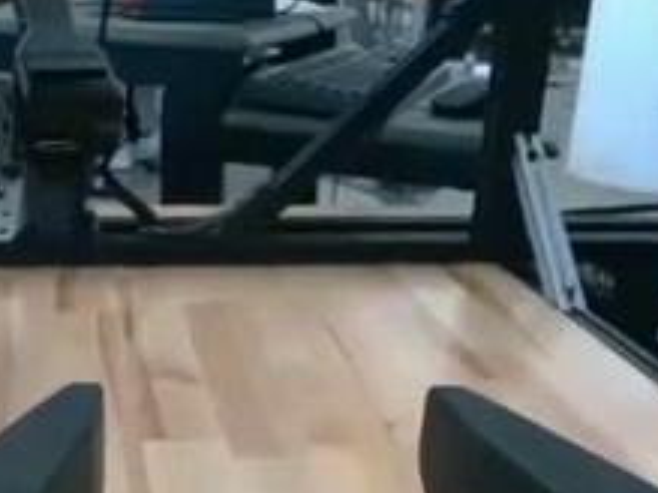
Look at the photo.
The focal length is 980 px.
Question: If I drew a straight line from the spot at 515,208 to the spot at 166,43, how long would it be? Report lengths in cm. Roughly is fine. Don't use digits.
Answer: forty-seven centimetres

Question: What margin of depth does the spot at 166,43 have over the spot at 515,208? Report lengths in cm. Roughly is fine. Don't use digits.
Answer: twenty-nine centimetres

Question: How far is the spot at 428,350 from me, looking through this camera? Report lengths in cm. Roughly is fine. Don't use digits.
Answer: fifty-three centimetres

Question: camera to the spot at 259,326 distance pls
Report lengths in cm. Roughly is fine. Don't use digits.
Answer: fifty-four centimetres

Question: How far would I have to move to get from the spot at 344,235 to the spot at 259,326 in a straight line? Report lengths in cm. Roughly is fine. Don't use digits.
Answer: sixteen centimetres

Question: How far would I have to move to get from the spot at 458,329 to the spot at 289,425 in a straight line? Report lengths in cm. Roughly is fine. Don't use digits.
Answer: fifteen centimetres

